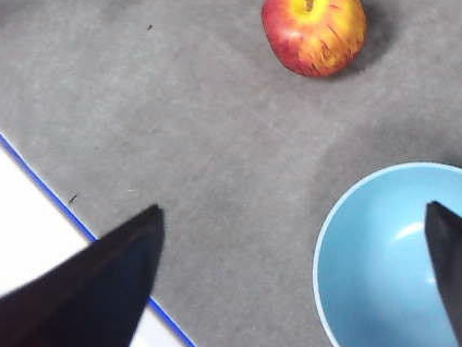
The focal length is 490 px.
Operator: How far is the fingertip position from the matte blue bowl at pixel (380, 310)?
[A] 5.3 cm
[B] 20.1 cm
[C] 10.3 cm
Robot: [B] 20.1 cm
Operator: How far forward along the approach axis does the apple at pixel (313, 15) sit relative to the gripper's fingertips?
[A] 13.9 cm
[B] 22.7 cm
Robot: [B] 22.7 cm
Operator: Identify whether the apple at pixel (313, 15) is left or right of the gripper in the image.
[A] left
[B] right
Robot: [B] right
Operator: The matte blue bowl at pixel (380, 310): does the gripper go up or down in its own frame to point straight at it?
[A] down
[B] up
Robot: [A] down
